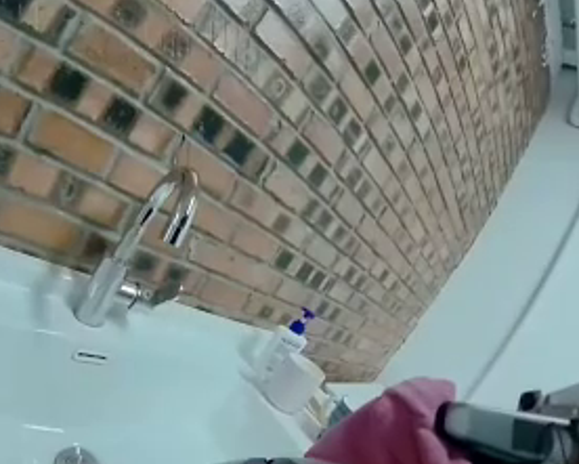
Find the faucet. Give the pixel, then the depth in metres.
(103, 290), 0.385 meters
